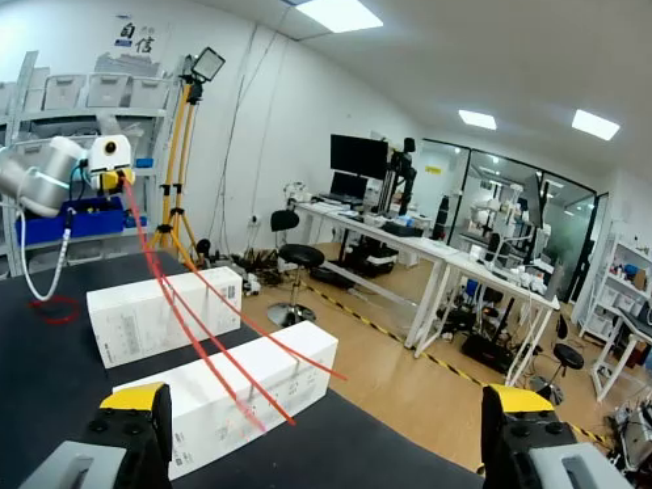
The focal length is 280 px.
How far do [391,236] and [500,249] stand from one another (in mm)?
1406

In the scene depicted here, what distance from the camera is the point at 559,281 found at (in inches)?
44.43

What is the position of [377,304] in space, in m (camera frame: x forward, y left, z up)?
(2.504, -0.477, -0.557)

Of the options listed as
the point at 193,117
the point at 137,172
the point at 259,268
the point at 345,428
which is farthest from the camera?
the point at 259,268

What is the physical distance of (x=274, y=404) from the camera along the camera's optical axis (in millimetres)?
226

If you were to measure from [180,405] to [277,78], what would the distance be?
10.549 feet

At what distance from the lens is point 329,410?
0.349m

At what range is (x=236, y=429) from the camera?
242 millimetres

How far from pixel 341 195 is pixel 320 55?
1999 mm

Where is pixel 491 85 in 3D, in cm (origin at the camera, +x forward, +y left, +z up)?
(249.2, -195.9, 196.6)

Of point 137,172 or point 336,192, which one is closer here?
point 137,172

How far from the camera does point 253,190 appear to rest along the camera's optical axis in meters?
2.946

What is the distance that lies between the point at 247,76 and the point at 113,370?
9.434 feet

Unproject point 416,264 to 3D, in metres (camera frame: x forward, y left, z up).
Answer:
(4.062, -1.379, -0.285)

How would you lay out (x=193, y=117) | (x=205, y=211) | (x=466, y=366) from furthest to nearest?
(x=205, y=211) > (x=193, y=117) > (x=466, y=366)

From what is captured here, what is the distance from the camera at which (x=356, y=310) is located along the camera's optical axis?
2345mm

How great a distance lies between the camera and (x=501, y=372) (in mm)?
1654

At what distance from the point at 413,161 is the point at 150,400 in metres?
5.684

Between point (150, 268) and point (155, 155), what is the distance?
1569 millimetres

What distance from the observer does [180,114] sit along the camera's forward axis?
5.141ft

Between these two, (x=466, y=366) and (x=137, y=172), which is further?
(x=466, y=366)

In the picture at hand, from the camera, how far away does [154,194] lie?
1.865m

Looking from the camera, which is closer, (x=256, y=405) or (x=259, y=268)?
(x=256, y=405)
